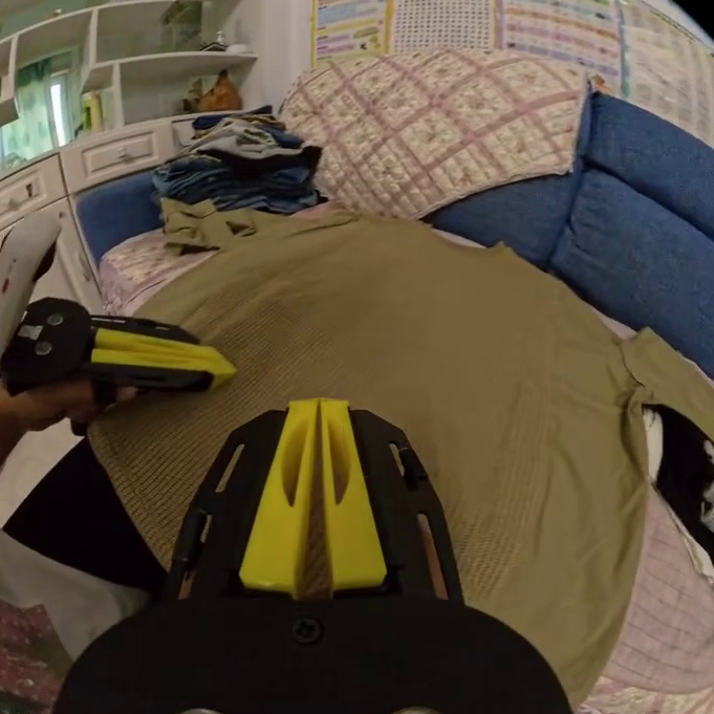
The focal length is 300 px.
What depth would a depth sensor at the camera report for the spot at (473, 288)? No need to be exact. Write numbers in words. Eighty-five centimetres
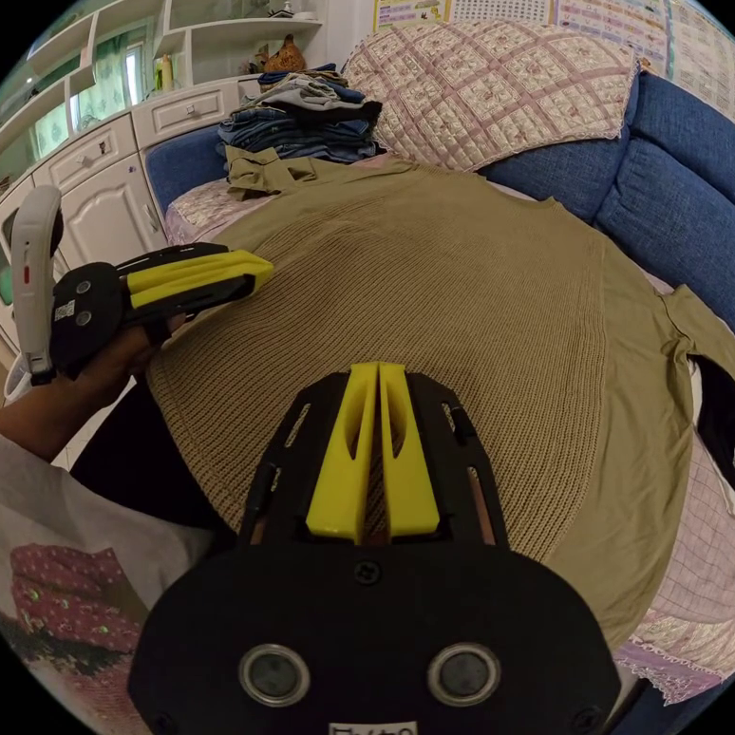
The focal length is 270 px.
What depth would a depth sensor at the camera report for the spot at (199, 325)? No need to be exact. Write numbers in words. Forty-two centimetres
